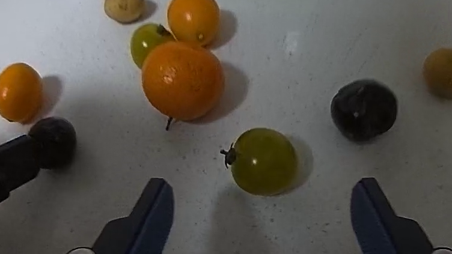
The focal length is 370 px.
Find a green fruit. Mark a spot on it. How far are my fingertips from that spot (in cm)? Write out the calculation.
Where the fingertips would meet: at (265, 187), depth ≈ 12.9 cm
Green fruit: at (261, 158), depth ≈ 14.3 cm
Ahead = object depth − fingertip depth = 14.3 − 12.9 = 1.4 cm
Right of the fingertips ≈ -0.1 cm
Down from the fingertips ≈ -0.8 cm
Straight-line distance = √(ahead² + right² + down²) = √(1.4² + (-0.1)² + (-0.8)²) = 1.6 cm
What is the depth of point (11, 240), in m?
0.14
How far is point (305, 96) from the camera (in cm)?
19.2
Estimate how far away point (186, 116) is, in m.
0.17
